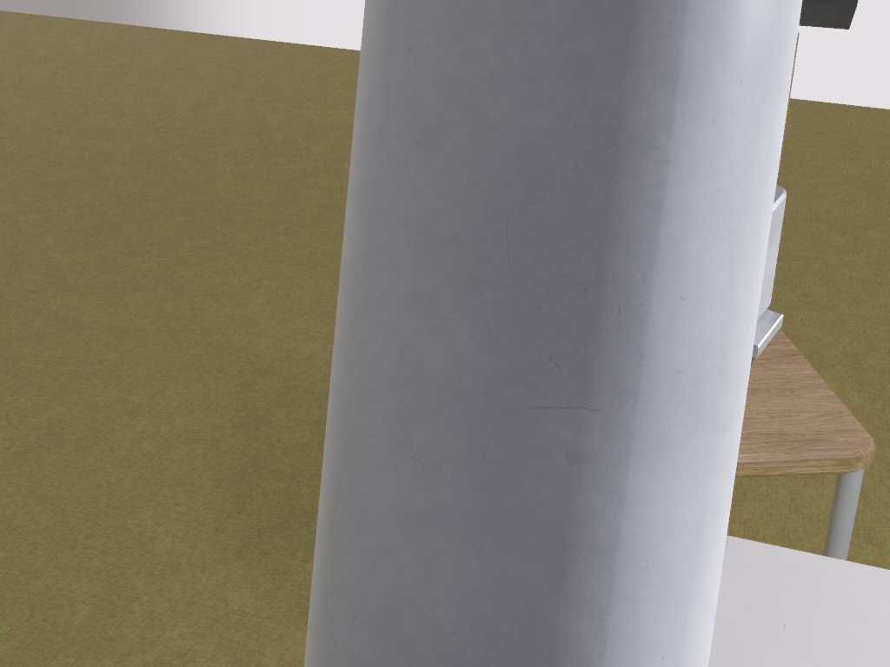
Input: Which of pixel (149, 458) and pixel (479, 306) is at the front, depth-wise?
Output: pixel (479, 306)
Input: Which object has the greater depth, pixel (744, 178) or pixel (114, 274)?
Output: pixel (114, 274)
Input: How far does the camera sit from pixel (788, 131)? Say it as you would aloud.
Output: four hundred thirty-one centimetres
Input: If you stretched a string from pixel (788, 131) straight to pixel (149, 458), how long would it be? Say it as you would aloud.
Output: two hundred seventy-nine centimetres
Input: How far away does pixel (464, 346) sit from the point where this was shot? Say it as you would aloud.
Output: twenty-two centimetres
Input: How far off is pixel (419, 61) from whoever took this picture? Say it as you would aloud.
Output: twenty-three centimetres
